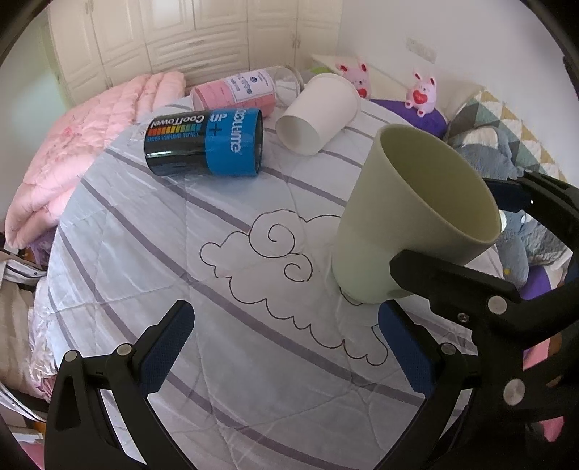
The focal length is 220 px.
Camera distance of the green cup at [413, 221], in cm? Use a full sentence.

The green cup at [413, 221] appears at a camera distance of 7.0 cm.

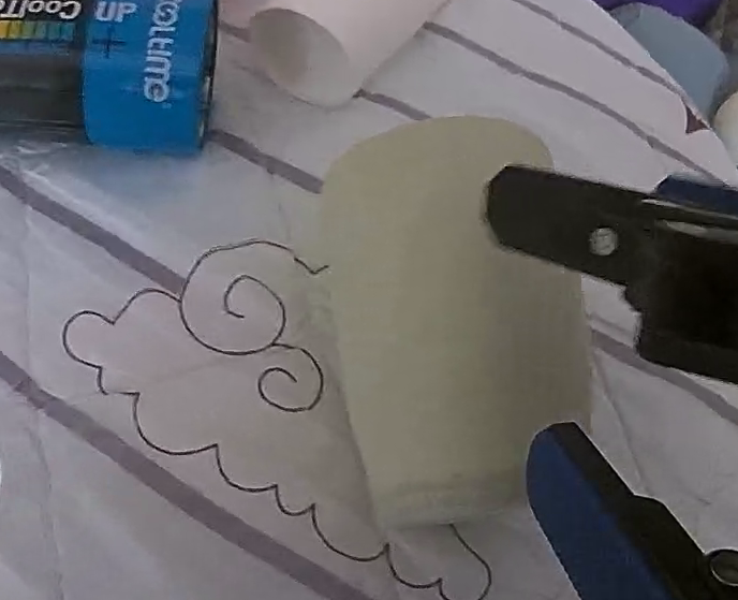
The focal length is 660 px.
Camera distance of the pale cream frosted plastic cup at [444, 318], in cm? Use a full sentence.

The pale cream frosted plastic cup at [444, 318] appears at a camera distance of 16.4 cm.

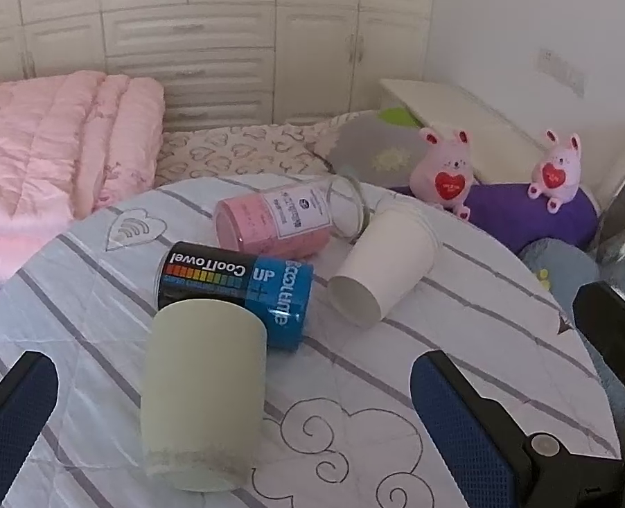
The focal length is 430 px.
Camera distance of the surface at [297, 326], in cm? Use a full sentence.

The surface at [297, 326] appears at a camera distance of 28.7 cm.

